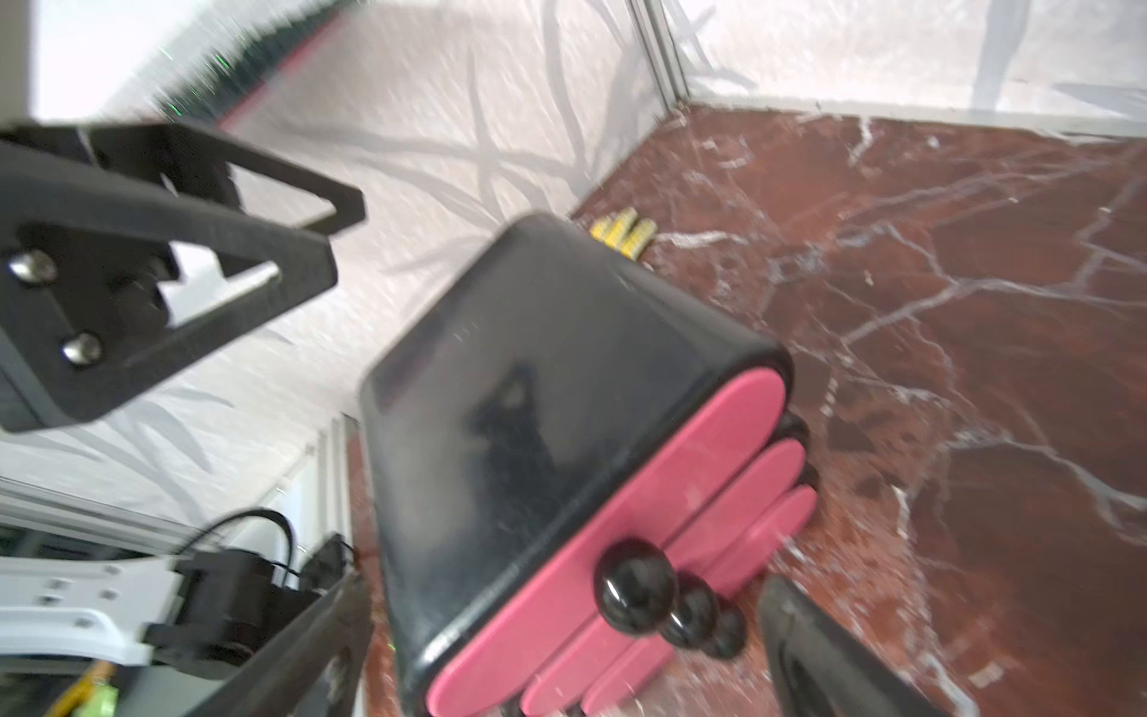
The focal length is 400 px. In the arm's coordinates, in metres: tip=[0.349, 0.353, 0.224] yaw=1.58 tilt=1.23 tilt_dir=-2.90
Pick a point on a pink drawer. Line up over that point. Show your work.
Pink drawer: pixel (723, 437)
Going straight down, the gripper lands at: (656, 629)
Gap right in the image ≈ 0.036 m
Gap up in the image ≈ 0.054 m
Image right, in the arm's axes = (cos(yaw), sin(yaw)) = (cos(1.58), sin(1.58)) = (-0.009, 1.000)
Image up, in the arm's axes = (-sin(yaw), cos(yaw)) = (-1.000, -0.009)
Move = gap right · image right + gap up · image up = 0.036 · (-0.009, 1.000) + 0.054 · (-1.000, -0.009) = (-0.054, 0.036) m
Goal = tip + move = (0.349, 0.353) + (-0.054, 0.036) = (0.295, 0.389) m
Distance to move = √((-0.054)² + 0.036²) = 0.065 m
Lined up already (within 0.02 m)? 0.065 ≥ 0.02, so no
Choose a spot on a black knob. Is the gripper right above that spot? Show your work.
Black knob: pixel (635, 578)
Going straight down, the gripper lands at: (656, 629)
Gap right in the image ≈ -0.002 m
Gap up in the image ≈ 0.013 m
Image right, in the arm's axes = (cos(yaw), sin(yaw)) = (cos(1.58), sin(1.58)) = (-0.009, 1.000)
Image up, in the arm's axes = (-sin(yaw), cos(yaw)) = (-1.000, -0.009)
Move = gap right · image right + gap up · image up = -0.002 · (-0.009, 1.000) + 0.013 · (-1.000, -0.009) = (-0.013, -0.002) m
Goal = tip + move = (0.349, 0.353) + (-0.013, -0.002) = (0.336, 0.351) m
Distance to move = √((-0.013)² + (-0.002)²) = 0.013 m
Lined up (within 0.02 m)? 0.013 < 0.02, so yes
